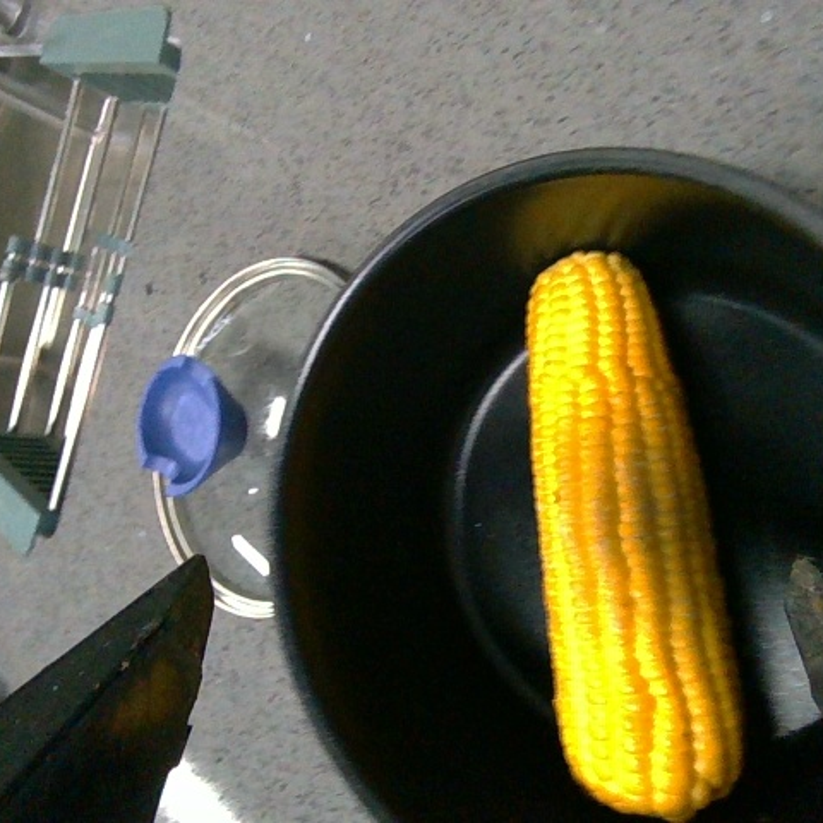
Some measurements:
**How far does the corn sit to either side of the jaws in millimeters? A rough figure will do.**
44 mm to the right

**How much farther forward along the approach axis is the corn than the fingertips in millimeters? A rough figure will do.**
68 mm

